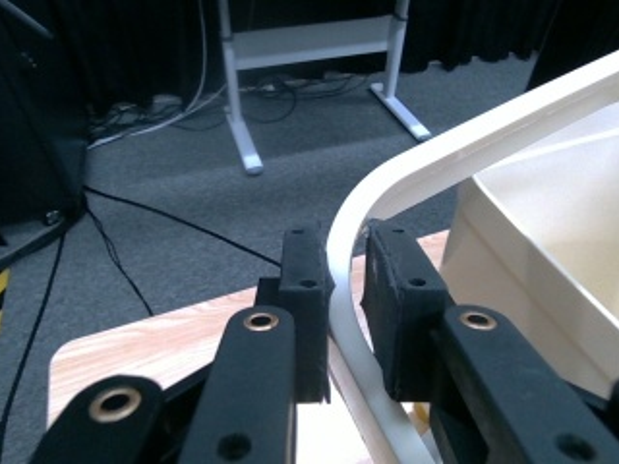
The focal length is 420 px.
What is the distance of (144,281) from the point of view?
127.0cm

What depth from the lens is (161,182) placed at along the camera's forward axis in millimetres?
1587

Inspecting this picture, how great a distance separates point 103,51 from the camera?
1.741 metres

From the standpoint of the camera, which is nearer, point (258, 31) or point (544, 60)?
point (544, 60)

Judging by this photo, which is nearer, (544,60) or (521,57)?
(544,60)

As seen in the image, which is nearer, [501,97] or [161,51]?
[161,51]

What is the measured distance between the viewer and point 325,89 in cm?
209.7

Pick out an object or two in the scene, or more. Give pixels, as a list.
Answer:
- ring [494, 126]

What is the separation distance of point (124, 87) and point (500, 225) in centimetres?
203.6

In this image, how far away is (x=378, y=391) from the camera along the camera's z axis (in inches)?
3.35

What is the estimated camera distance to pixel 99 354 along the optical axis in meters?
0.443

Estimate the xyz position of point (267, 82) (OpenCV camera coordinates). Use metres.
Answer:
(-0.210, -0.752, 2.101)

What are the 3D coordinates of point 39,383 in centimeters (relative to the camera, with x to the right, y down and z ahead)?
(-67.9, 38.2, 103.6)

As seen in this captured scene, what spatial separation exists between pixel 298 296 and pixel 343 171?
63.14 inches

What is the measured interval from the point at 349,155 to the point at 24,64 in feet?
3.679

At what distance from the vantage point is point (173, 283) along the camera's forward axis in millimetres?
1265

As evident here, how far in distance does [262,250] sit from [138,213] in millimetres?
479

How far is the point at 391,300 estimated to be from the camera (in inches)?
3.15
